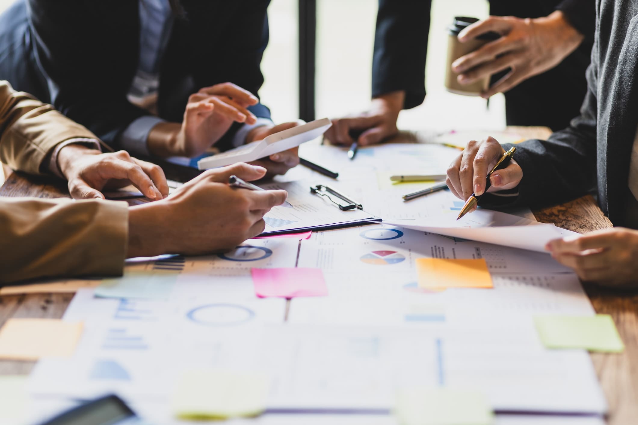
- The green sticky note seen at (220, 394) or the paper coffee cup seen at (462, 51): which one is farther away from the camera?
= paper coffee cup
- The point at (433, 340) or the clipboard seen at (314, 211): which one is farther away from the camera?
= clipboard seen at (314, 211)
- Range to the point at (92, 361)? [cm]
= 75.5
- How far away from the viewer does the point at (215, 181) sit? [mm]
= 930
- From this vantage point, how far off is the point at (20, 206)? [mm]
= 870
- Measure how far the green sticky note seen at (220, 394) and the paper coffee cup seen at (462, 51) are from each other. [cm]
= 69.4
